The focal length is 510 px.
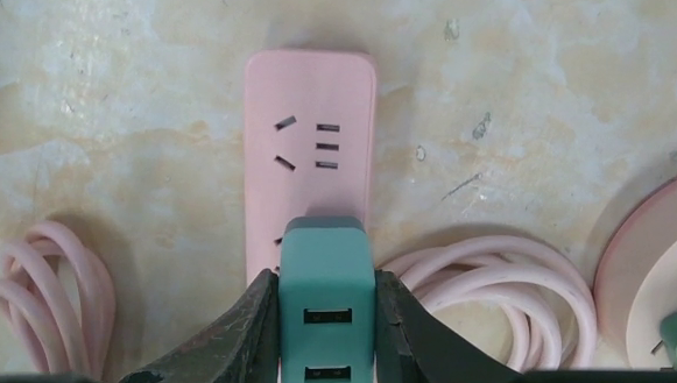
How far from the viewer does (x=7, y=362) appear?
0.790 ft

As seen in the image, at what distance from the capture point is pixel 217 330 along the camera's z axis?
95mm

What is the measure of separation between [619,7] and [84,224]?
0.734 feet

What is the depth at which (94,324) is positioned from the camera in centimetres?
20.5

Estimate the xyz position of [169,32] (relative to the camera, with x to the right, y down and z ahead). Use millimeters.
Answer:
(-61, -57, 184)

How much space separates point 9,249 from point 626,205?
249 mm

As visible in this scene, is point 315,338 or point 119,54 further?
point 119,54

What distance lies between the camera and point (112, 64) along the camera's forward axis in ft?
0.619

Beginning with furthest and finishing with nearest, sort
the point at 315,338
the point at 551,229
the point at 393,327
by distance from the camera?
the point at 551,229
the point at 315,338
the point at 393,327

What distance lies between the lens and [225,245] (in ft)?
0.705

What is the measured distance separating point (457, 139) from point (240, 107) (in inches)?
3.31

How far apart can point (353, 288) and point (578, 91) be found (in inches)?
4.76

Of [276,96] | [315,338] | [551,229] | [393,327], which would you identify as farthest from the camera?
[551,229]

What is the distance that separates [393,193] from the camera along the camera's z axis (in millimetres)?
205

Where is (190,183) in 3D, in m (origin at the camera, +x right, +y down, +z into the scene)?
(-0.060, -0.003, 0.205)

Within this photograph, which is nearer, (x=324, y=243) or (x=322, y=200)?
(x=324, y=243)

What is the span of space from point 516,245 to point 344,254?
9.4 centimetres

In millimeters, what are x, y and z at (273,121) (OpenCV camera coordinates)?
(-21, -23, 166)

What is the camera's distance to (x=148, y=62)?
7.40 inches

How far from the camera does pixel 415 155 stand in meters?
0.199

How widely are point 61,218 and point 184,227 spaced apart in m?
0.052

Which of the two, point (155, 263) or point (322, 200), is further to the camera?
point (155, 263)

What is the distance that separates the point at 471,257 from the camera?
7.98 inches
